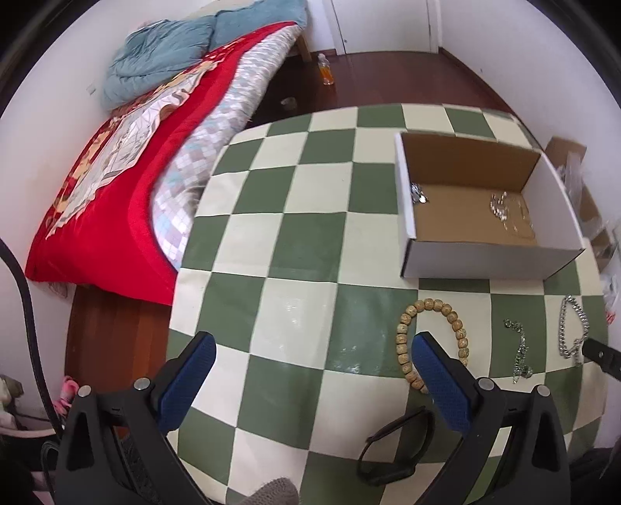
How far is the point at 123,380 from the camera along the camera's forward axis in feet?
2.421

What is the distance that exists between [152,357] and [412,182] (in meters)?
1.037

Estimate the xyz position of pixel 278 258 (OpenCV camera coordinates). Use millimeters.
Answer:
(-35, -5, 252)

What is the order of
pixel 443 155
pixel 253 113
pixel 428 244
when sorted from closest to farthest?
pixel 428 244, pixel 443 155, pixel 253 113

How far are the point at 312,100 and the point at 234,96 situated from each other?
88.3cm

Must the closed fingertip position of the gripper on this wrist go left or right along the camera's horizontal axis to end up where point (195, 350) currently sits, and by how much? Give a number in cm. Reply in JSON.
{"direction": "left", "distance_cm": 4.9}

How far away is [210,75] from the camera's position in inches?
21.81

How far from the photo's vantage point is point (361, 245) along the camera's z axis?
0.235 m

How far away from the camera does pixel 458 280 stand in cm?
19.5

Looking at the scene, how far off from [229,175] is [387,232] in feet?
0.827

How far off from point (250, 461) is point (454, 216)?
32.9 centimetres

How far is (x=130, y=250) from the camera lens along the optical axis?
35.4cm

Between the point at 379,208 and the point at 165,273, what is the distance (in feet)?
1.233

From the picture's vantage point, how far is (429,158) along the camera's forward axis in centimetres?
21.0

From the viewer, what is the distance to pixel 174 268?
376 mm

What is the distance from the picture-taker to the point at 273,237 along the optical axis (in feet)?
0.872

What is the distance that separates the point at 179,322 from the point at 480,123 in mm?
534

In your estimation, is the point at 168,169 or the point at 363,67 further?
the point at 363,67

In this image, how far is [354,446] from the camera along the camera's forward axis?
159 millimetres

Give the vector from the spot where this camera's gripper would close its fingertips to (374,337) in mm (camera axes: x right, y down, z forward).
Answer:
(54, 30, 65)

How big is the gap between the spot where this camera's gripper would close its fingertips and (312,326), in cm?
8.6

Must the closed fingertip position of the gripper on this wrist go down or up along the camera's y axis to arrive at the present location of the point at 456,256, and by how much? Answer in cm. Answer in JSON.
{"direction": "up", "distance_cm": 4.0}

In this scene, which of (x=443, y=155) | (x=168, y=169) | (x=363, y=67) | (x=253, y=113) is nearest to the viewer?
(x=443, y=155)

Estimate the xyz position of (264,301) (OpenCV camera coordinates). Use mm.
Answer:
(-49, 39, 236)

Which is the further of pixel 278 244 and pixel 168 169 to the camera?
pixel 168 169

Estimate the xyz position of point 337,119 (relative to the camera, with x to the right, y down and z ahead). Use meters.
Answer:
(0.040, -0.233, 0.334)
